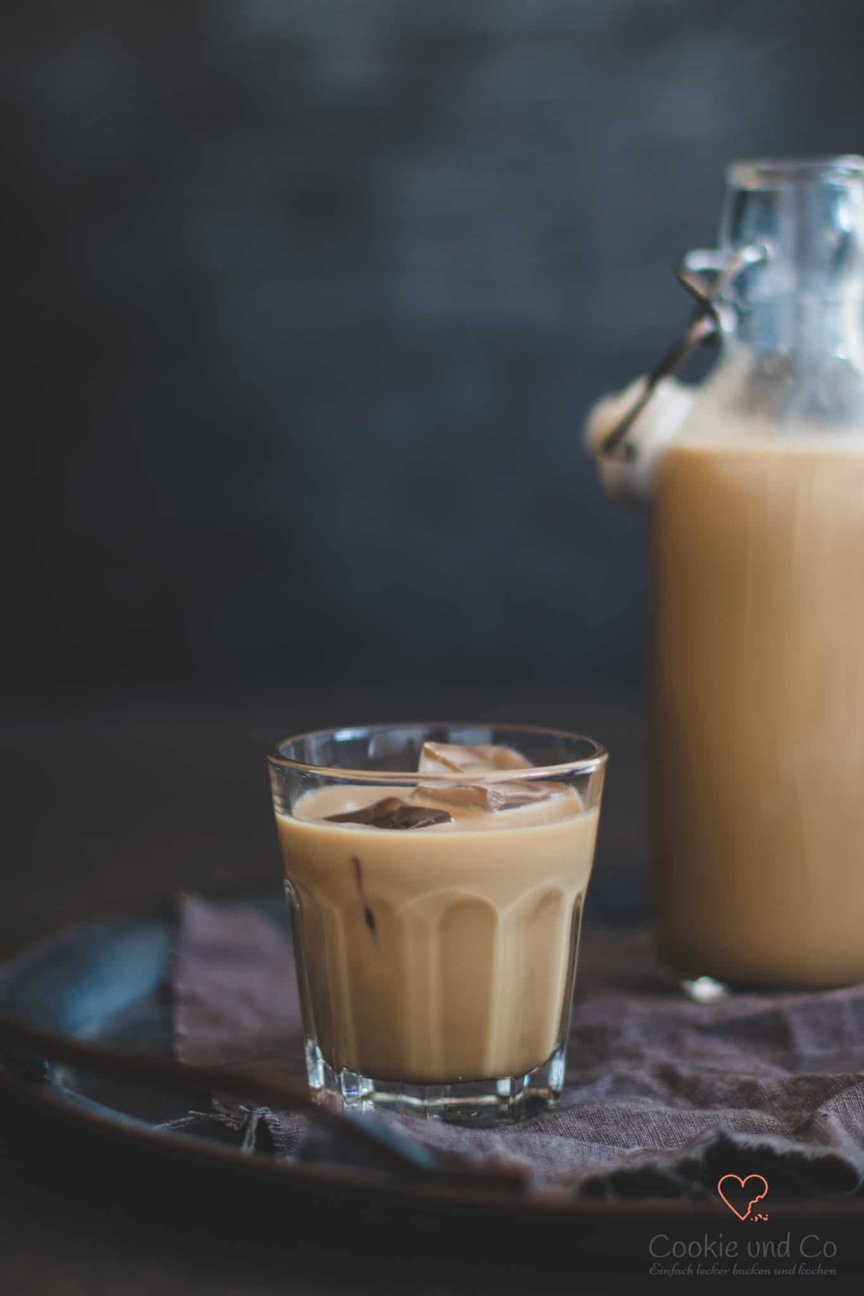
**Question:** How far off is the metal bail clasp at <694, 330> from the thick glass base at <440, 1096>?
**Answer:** Estimated: 23.7cm.

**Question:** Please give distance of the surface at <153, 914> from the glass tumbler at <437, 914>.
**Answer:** Estimated: 17.6cm.

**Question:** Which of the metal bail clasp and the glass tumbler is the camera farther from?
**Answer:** The metal bail clasp is the farther one.

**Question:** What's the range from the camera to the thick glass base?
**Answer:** That's 54.0cm.

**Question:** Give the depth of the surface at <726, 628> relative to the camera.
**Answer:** It's about 63.6cm away.

